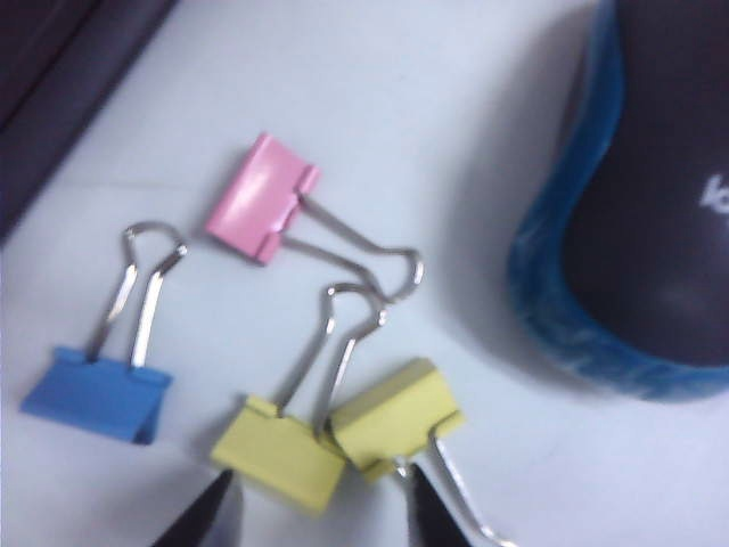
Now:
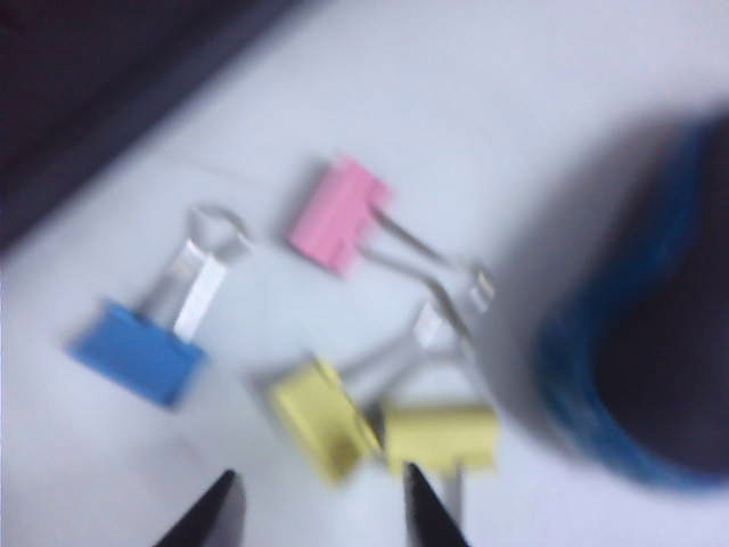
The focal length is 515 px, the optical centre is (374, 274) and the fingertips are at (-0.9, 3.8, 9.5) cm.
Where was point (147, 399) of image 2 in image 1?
[117, 438]
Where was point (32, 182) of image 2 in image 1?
out of view
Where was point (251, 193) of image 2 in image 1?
[173, 197]
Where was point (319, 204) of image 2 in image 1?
[240, 193]
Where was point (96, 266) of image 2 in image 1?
[38, 314]
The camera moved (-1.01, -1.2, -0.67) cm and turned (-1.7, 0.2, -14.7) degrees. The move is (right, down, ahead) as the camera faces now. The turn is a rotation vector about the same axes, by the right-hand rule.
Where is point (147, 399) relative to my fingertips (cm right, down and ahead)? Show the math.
Same point in image 1: (117, 438)
Lens distortion: small
With the camera's turn undone = (117, 438) rotated by (1.7, -0.2, 14.7) degrees = (85, 352)
Disparity in x = 85 - 147 = -62 px
Pixels from centre = 85 - 374 = -289 px
Depth = (focal length * move right - pixels from centre * move ahead) / disparity = (515 * (-1.01) - (-289) * (-0.67)) / (-62) = (-520.15 - 193.63) / (-62) = -713.78 / (-62) = 11.5 cm
Right of the camera = (x - centre x) * depth / focal length = (147 - 374) * 11.5 / 515 = -5.1 cm
Down from the camera = (y - centre y) * depth / focal length = (399 - 274) * 11.5 / 515 = 2.8 cm
From the fingertips = (right, down, depth) - fingertips = (-5.1, 2.8, 11.5) - (-0.9, 3.8, 9.5) = (-4.2, -1.0, 2.0) cm
Is that point where the fingertips would close? no
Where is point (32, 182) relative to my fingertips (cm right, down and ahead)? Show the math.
Same point in image 1: out of view, so can't triangulate
Depth by eye: about 11.4 cm
Right of the camera = (x - centre x) * depth / focal length = (32 - 374) * 11.4 / 515 = -7.6 cm
Down from the camera = (y - centre y) * depth / focal length = (182 - 274) * 11.4 / 515 = -2.0 cm
From the fingertips = (right, down, depth) - fingertips = (-7.6, -2.0, 11.4) - (-0.9, 3.8, 9.5) = (-6.7, -5.8, 1.9) cm
Is that point where the fingertips would close? no
